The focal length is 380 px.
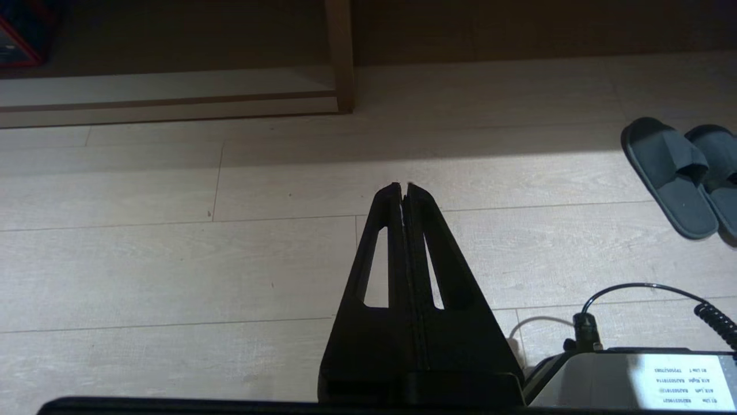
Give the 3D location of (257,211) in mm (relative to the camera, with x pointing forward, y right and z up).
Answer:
(755, -228, -2)

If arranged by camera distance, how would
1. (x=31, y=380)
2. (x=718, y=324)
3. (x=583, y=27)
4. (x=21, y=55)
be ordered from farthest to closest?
(x=583, y=27) → (x=21, y=55) → (x=31, y=380) → (x=718, y=324)

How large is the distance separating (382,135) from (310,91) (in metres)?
0.177

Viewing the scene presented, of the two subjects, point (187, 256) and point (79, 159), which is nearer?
point (187, 256)

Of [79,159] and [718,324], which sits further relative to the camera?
[79,159]

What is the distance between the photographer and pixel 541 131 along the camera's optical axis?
82.3 cm

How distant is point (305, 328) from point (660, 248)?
69.1cm

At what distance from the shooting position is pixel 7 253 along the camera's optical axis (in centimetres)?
72.3

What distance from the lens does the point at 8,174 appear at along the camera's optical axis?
791 millimetres

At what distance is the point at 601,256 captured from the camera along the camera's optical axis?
71.4 cm

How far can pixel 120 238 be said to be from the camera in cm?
73.4

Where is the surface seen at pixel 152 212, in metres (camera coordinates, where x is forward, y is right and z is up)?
(0.755, -0.443, -0.004)

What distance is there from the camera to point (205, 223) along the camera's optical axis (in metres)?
0.746

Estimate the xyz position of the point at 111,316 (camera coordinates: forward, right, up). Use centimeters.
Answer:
(67.4, -47.2, -19.2)

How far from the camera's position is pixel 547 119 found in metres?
0.836

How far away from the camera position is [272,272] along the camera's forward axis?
2.315 feet

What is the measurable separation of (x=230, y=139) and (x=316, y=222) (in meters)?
0.282

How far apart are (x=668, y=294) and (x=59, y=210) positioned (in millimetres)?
1200

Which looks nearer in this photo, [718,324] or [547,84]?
[718,324]

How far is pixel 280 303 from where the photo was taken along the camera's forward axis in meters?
0.683

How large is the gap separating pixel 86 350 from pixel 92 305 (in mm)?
79

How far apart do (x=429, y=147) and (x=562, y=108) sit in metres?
0.322

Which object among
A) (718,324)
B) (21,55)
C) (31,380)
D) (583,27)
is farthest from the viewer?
(583,27)
